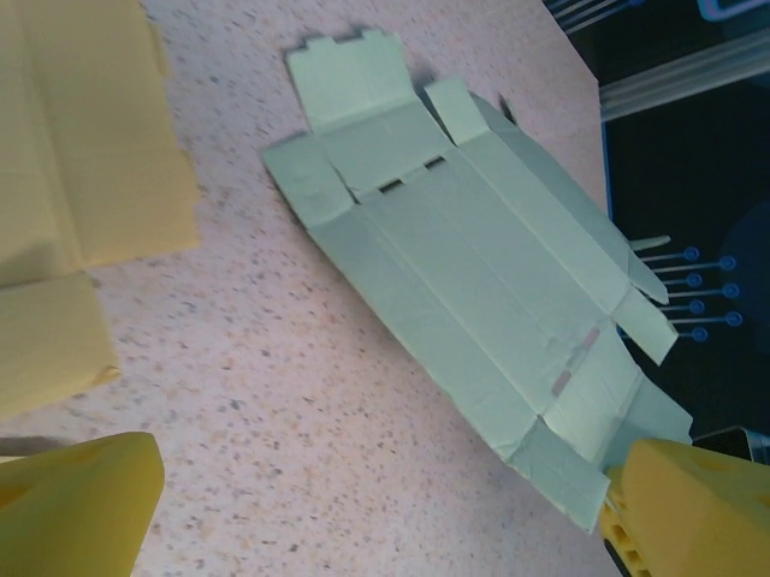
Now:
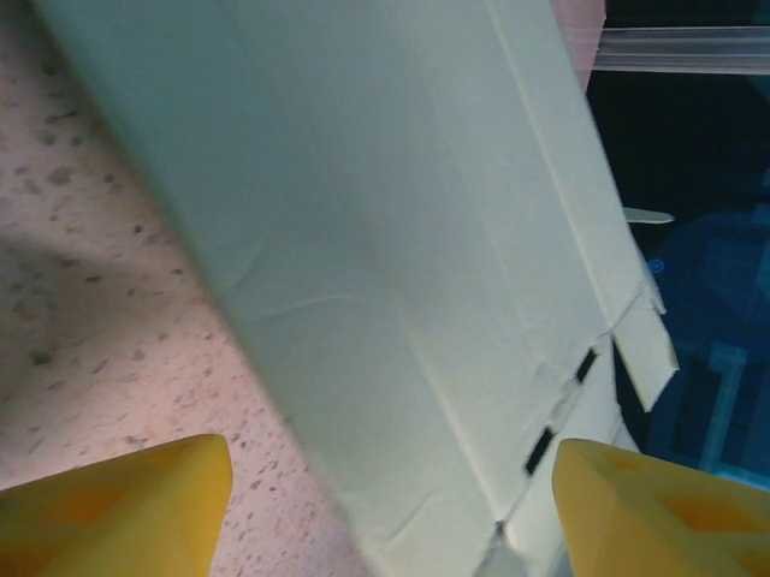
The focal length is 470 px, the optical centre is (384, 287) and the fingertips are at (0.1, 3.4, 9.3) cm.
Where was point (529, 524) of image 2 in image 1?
[562, 422]
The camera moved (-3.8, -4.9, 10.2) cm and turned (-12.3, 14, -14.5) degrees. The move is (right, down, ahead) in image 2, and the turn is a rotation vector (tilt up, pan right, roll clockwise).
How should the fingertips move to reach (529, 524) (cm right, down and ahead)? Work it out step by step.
Match in image 1: (562, 422)
Lens distortion: small
With the camera's turn undone = (562, 422) rotated by (12.3, -14, 14.5) degrees = (413, 337)
Shift in y = 337 − 524 = -187 px
Pixels from centre = 337 − 287 = 50 px
Depth = (focal length × move down − pixels from centre × move ahead) / shift = (470 × (-4.9) − 50 × 10.2) / (-187) = (-2303 − 510) / (-187) = -2813 / (-187) = 15.0 cm
Right of the camera = (x − centre x) × depth / focal length = (529 − 384) × 15.0 / 470 = 4.6 cm
Down from the camera = (y − centre y) × depth / focal length = (524 − 287) × 15.0 / 470 = 7.6 cm
From the fingertips = (right, down, depth) − fingertips = (4.6, 7.6, 15.0) − (0.1, 3.4, 9.3) = (4.5, 4.2, 5.7) cm
If I closed now, would that point be between the fingertips? no
